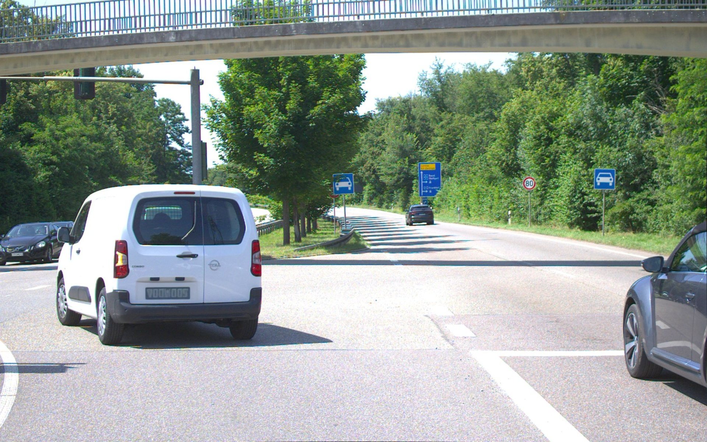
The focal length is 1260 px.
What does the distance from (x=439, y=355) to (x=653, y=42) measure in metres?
20.0

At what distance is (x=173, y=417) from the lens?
919 cm

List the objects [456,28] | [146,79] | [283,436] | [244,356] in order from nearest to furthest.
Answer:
[283,436] < [244,356] < [456,28] < [146,79]

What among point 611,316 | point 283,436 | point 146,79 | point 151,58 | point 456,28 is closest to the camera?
point 283,436

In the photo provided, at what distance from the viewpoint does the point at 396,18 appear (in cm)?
3530

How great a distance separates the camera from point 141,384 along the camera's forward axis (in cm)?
1095

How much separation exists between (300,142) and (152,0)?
9971 millimetres

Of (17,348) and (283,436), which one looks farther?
(17,348)

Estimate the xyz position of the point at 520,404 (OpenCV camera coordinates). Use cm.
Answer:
(132, 146, 988)

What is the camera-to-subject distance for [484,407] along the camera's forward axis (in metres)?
9.74

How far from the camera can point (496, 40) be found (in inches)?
1276

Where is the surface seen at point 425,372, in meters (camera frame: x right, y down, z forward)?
(0.70, 1.46, 11.89)

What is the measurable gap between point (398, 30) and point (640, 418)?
23.9 m

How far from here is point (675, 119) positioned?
43.8 metres

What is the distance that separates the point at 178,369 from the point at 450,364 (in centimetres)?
267

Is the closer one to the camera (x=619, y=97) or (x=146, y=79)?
(x=146, y=79)

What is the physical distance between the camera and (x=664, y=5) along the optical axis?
34.6 meters

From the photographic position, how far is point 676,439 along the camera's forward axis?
8425 millimetres

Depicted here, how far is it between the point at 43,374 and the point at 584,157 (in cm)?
4759

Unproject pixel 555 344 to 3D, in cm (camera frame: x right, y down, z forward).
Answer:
(235, 146, 1451)

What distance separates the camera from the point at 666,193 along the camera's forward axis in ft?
168

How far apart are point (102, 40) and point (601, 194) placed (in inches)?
1269

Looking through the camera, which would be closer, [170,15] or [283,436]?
[283,436]
